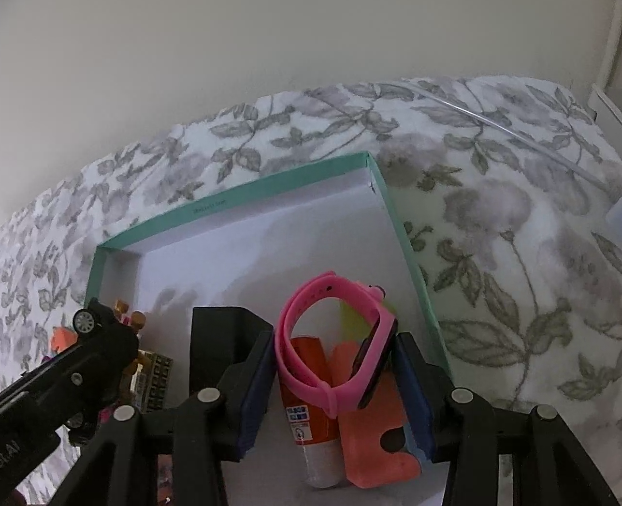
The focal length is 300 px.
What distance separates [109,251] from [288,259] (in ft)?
0.525

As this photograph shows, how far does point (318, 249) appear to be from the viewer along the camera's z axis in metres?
0.183

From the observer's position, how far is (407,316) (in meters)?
0.149

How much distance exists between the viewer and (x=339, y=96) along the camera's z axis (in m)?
0.267

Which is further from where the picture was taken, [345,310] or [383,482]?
[345,310]

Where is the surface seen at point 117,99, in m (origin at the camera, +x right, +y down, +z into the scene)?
(-0.269, -0.209, 0.305)

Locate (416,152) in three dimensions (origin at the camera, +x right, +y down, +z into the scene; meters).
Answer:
(0.080, -0.078, 0.209)

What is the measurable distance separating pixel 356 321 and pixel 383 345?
36 mm

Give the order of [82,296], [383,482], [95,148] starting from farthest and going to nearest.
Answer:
[95,148] → [82,296] → [383,482]

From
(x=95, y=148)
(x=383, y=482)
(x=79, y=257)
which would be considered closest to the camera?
(x=383, y=482)

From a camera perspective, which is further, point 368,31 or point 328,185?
point 368,31

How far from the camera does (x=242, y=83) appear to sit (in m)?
0.302

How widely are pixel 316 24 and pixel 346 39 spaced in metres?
0.036

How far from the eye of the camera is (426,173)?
19.6 centimetres

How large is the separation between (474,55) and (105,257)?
423 mm

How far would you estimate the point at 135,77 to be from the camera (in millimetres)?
281

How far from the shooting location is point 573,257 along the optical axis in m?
0.138

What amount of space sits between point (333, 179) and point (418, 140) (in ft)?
0.277

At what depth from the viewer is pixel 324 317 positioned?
161 millimetres

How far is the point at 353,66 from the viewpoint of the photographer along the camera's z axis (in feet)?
0.917

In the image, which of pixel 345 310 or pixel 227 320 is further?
pixel 345 310

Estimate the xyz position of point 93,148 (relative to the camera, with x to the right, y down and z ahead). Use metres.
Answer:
(-0.355, -0.170, 0.364)

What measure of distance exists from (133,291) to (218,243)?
0.084m
